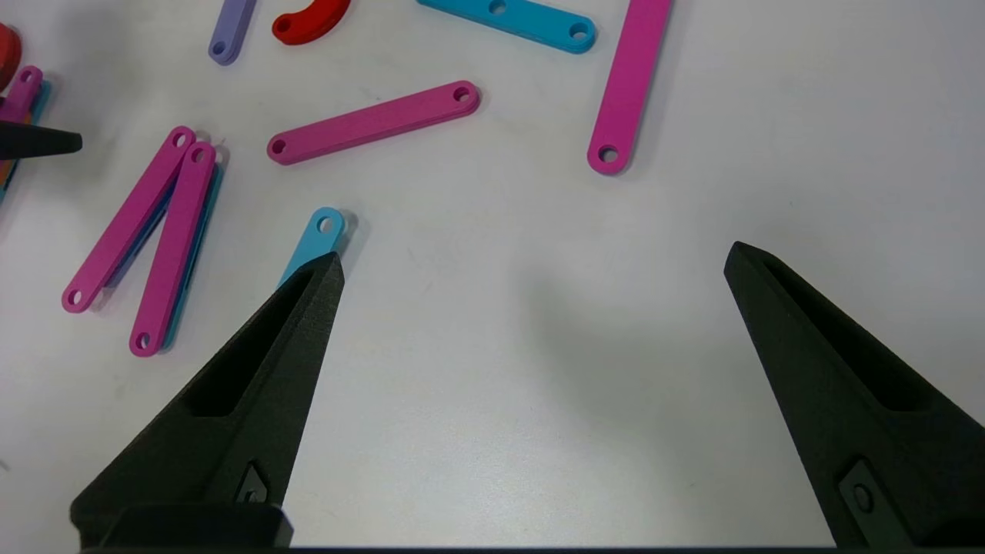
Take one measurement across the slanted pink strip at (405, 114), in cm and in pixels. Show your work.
Real size ≈ 13.0 cm
Opposite edges: (267, 153), (480, 93)
Size in pixels = √((480 - 267)² + (153 - 93)²) = 221 px
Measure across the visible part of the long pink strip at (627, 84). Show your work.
Real size ≈ 2.1 cm
Opposite edges: (608, 79), (649, 90)
Size in pixels = √((649 - 608)² + (90 - 79)²) = 42 px
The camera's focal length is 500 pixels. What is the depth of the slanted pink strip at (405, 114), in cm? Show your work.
Distance from the camera = focal length × real size / size in pixels = 500 × 13.0 / 221 = 29.4 cm
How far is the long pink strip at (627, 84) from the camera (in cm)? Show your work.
Distance from the camera = focal length × real size / size in pixels = 500 × 2.1 / 42 = 25.0 cm
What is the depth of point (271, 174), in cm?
29.7
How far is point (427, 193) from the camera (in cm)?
27.0
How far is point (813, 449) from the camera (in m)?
0.09
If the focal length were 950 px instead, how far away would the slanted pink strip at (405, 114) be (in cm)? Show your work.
Distance from the camera = focal length × real size / size in pixels = 950 × 13.0 / 221 = 55.9 cm
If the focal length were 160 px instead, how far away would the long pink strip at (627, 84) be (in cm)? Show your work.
Distance from the camera = focal length × real size / size in pixels = 160 × 2.1 / 42 = 8.0 cm
